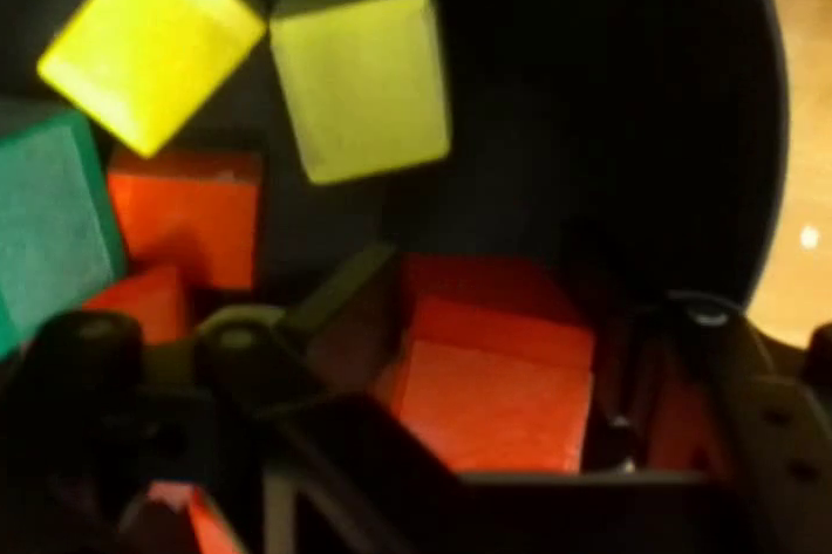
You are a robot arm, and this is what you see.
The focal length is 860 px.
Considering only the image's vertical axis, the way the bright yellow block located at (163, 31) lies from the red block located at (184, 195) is up.
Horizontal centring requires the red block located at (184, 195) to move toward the right.
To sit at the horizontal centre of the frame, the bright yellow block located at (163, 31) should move right.
